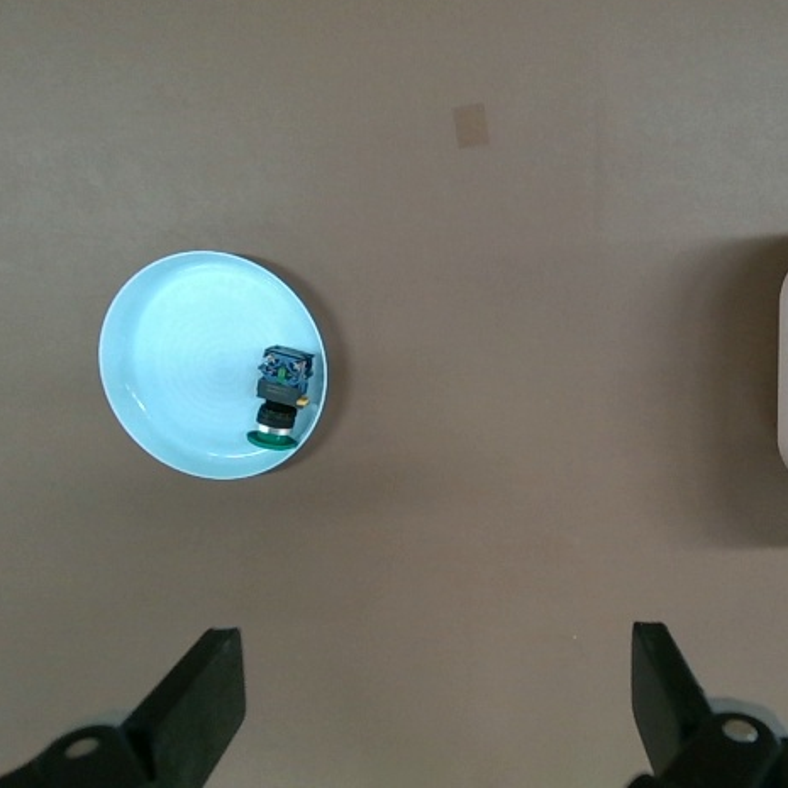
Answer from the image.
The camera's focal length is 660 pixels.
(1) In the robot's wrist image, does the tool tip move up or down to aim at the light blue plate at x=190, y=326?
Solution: Up
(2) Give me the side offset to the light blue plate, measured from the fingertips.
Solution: Left by 22.8 cm
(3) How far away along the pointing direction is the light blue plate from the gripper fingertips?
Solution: 37.6 cm
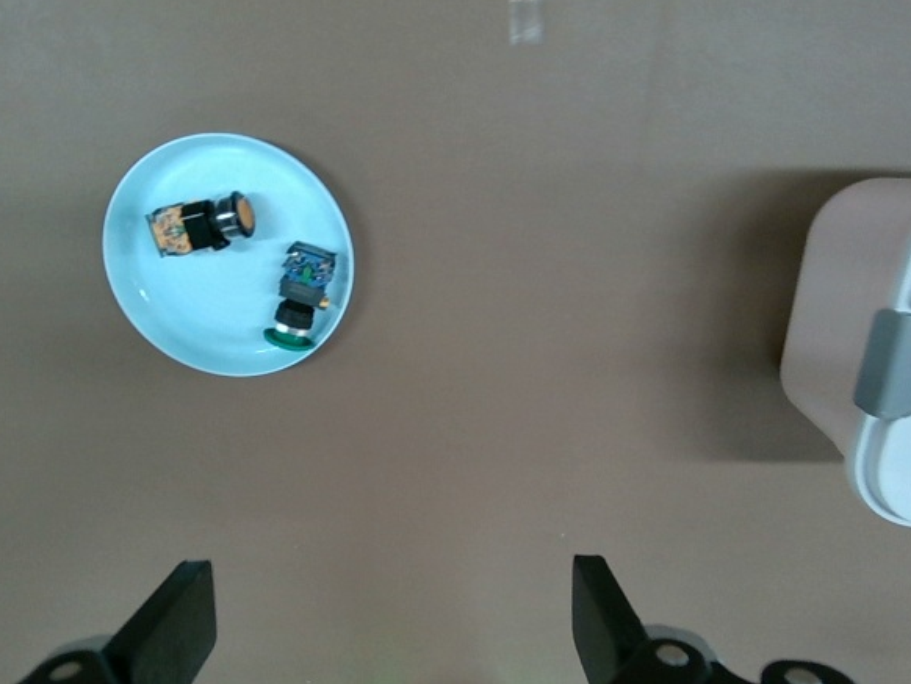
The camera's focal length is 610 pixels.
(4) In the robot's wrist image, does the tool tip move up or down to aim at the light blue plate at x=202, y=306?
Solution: Up
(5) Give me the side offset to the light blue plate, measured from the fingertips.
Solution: Left by 17.6 cm
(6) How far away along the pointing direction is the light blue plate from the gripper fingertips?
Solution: 32.4 cm
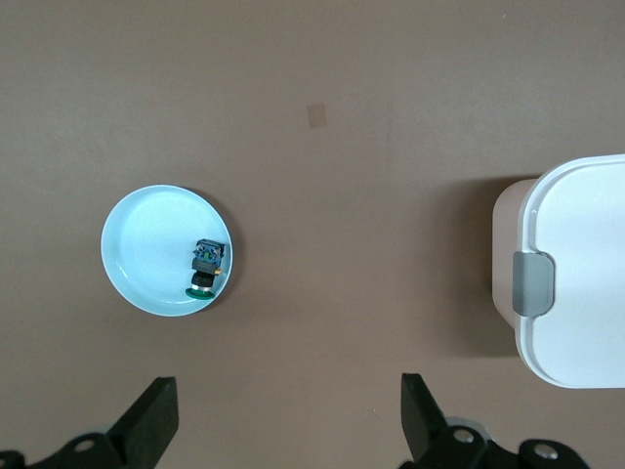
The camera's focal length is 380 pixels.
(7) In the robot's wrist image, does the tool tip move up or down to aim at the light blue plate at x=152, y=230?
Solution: Up
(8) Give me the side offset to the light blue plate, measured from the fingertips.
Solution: Left by 22.1 cm
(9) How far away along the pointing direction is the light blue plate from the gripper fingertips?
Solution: 37.5 cm
